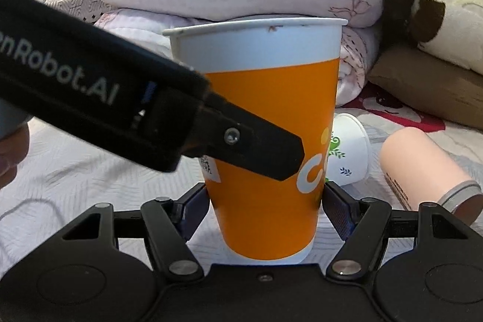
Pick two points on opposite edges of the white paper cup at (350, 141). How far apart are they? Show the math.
Actual size ≈ 5.9 cm
Opposite edges: (345, 185), (354, 116)
Apparent size = √((354 - 345)² + (185 - 116)²) = 70 px
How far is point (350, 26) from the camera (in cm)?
43.1
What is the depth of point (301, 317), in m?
0.043
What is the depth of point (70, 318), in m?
0.033
